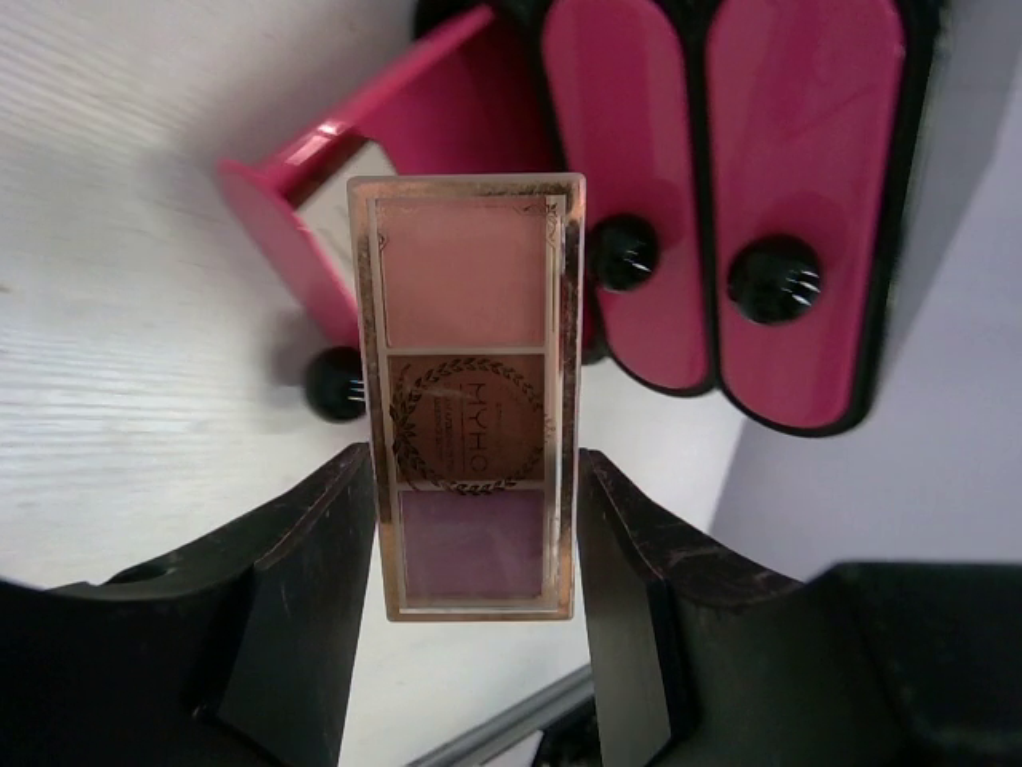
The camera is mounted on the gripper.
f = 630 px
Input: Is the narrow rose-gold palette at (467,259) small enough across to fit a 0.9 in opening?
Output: No.
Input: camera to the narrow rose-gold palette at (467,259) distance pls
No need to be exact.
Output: The depth is 5 in.
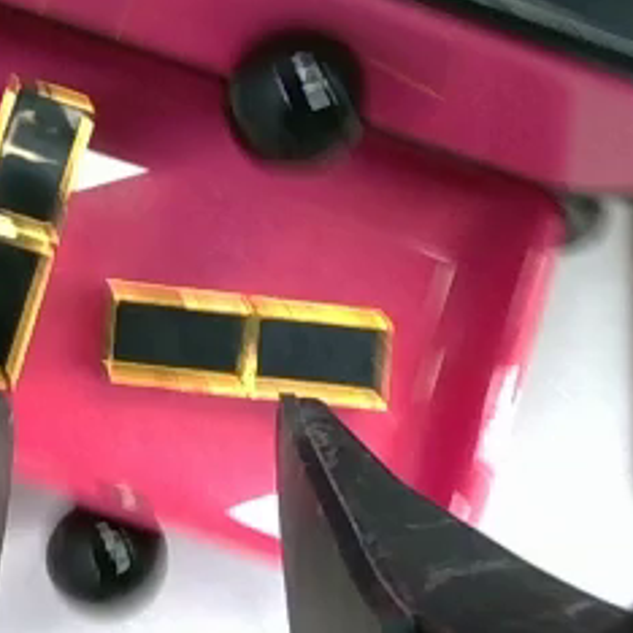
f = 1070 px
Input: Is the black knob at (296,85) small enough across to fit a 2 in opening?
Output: Yes.
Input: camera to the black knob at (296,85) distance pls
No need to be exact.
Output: The depth is 8 in.
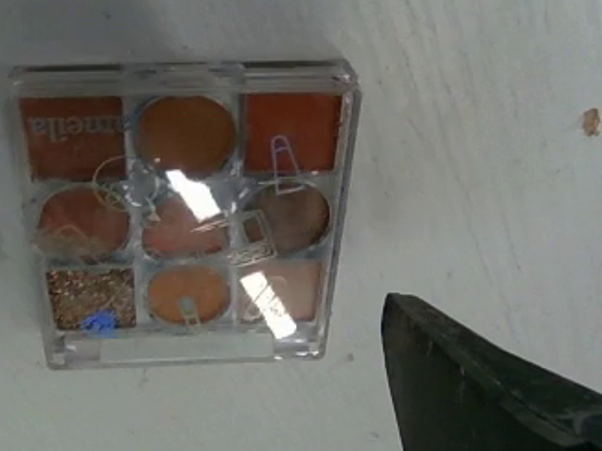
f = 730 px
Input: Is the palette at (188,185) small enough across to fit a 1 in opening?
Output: No.
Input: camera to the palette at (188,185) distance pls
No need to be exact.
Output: The depth is 6 in.
